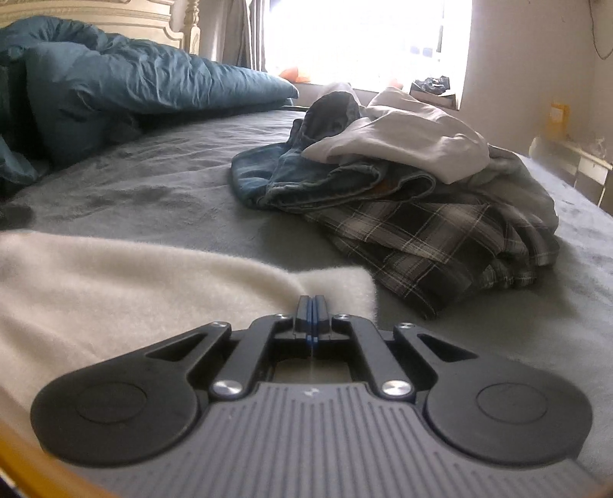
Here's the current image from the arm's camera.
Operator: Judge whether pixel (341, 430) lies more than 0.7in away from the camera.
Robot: yes
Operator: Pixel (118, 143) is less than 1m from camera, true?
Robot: yes
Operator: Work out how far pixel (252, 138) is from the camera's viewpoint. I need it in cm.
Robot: 61.3
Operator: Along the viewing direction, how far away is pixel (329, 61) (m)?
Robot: 2.092
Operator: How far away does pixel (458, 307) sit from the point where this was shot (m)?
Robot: 0.190
